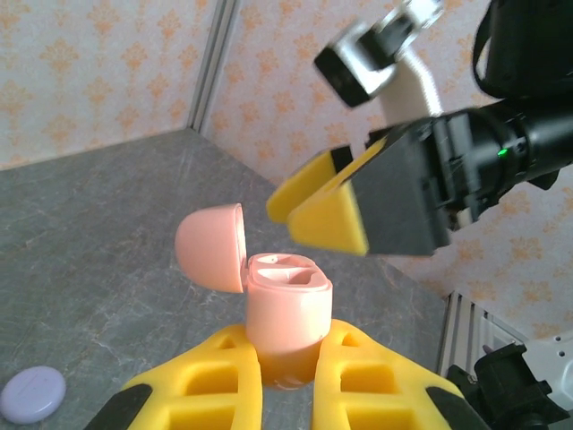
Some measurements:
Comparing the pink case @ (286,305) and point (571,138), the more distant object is point (571,138).
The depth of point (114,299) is 438 millimeters.
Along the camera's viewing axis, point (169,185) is 657 millimeters out.
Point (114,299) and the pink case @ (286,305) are 429 millimeters apart.
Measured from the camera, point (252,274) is 80 millimeters away.
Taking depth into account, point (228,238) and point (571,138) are 235 millimeters apart.
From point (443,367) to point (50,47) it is 781 millimeters.
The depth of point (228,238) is 77 millimeters.
